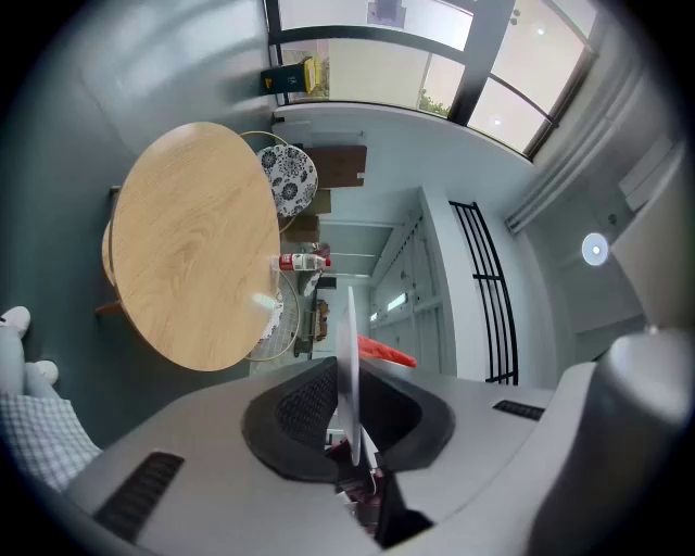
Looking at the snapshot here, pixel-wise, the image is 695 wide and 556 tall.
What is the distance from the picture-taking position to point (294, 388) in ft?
0.223

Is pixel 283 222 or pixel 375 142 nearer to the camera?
pixel 375 142

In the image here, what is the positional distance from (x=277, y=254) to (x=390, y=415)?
0.596 m

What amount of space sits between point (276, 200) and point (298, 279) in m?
3.972

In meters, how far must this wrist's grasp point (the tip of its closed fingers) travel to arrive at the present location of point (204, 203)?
0.355

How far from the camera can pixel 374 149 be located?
6.546ft

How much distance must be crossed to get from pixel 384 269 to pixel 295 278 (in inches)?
112.87

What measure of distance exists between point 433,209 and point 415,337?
2361 millimetres

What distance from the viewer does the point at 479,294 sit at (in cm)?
200.1

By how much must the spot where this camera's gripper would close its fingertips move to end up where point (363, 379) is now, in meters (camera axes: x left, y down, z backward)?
(-0.004, 0.010, 0.018)

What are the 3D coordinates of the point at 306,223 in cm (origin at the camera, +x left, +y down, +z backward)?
(77.7, -112.2, -321.9)

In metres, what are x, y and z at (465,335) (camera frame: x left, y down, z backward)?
(-1.432, 0.682, -1.632)

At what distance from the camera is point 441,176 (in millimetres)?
2263

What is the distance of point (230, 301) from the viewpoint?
0.335 meters

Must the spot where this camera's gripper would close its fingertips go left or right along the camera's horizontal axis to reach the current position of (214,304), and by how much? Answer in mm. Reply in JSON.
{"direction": "left", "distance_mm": 272}

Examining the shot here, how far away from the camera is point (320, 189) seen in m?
2.673

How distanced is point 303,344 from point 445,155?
593.2cm

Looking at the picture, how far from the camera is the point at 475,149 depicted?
169.9cm

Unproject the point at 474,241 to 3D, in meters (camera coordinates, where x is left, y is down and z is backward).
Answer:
(-2.235, -0.626, -2.372)

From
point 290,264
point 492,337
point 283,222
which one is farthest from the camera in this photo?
point 283,222

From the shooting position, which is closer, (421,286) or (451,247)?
(451,247)

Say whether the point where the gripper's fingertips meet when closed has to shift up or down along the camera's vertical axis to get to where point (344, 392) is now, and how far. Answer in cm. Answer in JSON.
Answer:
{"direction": "down", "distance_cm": 2.3}

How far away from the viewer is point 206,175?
0.225 m

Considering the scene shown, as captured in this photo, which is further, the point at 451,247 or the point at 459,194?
the point at 459,194

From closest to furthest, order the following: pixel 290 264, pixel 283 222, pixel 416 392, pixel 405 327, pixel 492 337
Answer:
pixel 416 392 → pixel 290 264 → pixel 492 337 → pixel 283 222 → pixel 405 327

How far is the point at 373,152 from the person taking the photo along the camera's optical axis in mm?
2046

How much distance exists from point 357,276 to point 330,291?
3.780ft
